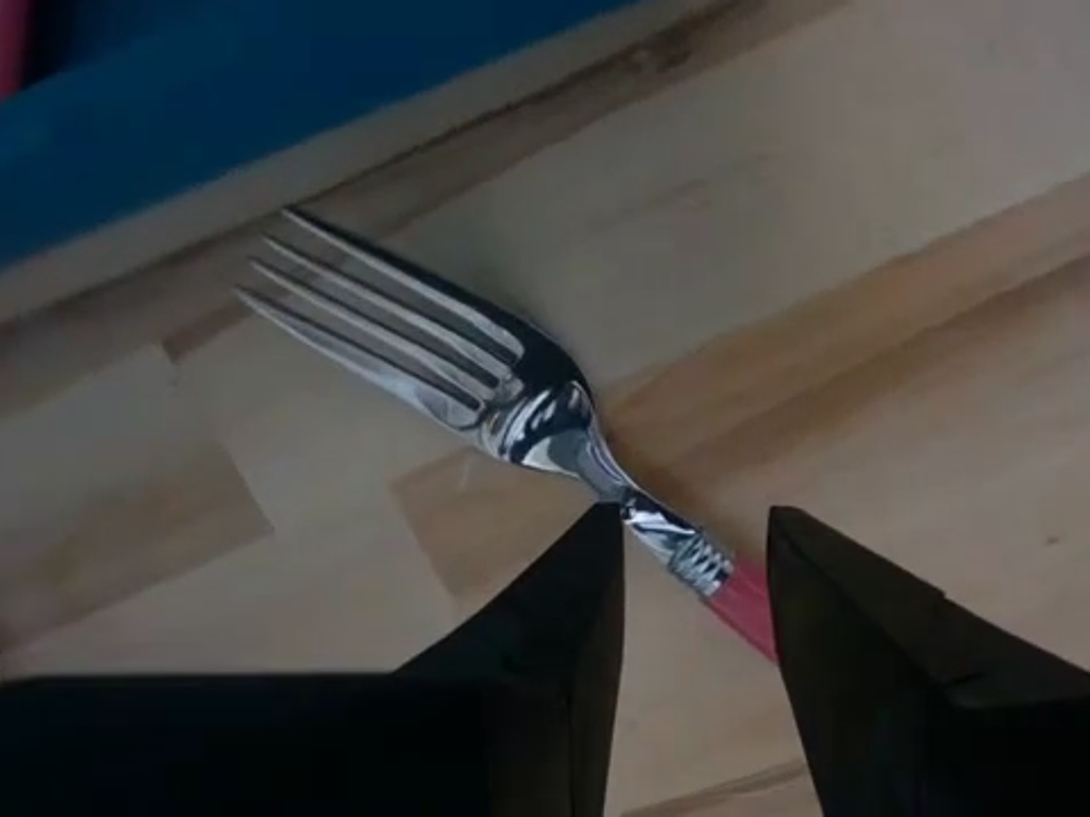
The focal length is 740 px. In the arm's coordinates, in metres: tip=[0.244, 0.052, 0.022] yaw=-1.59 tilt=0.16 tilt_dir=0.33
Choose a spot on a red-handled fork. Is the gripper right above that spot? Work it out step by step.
Red-handled fork: pixel (507, 418)
Spot straight below the gripper: (705, 473)
Error right in the picture ≈ -0.039 m
Error up in the picture ≈ 0.011 m
Picture right, in the arm's axes = (cos(yaw), sin(yaw)) = (cos(-1.59), sin(-1.59)) = (-0.019, -1.000)
Picture up, in the arm's axes = (-sin(yaw), cos(yaw)) = (1.000, -0.019)
Move = error right · picture right + error up · picture up = -0.039 · (-0.019, -1.000) + 0.011 · (1.000, -0.019) = (0.012, 0.039) m
New position = tip + move = (0.244, 0.052) + (0.012, 0.039) = (0.256, 0.091) m
Distance to move = √(0.012² + 0.039²) = 0.041 m
Lined up (within 0.02 m)? 0.041 ≥ 0.02, so no
